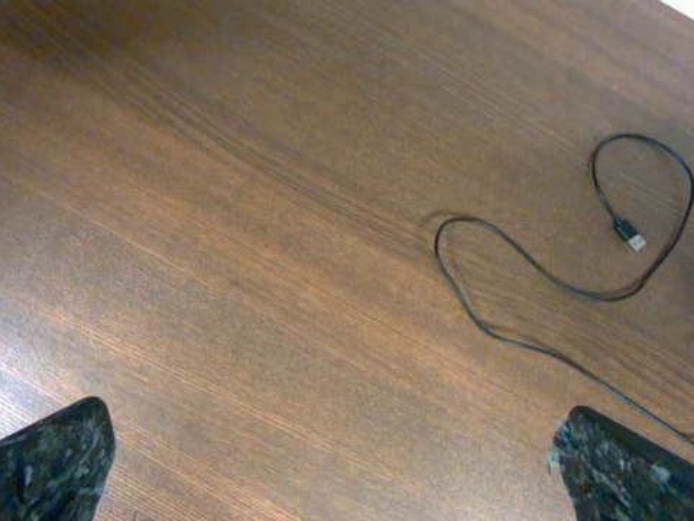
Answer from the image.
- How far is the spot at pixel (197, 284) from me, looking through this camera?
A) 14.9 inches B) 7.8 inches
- A
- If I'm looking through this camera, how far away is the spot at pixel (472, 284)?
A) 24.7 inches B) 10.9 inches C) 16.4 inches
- C
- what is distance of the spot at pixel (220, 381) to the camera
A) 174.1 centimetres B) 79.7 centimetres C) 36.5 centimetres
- C
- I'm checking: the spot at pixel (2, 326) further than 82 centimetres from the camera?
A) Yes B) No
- B
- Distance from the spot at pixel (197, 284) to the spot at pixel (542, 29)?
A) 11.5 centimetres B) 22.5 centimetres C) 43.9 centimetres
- C
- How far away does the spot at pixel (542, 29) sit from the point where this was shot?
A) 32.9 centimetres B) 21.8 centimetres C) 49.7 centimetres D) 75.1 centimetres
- C
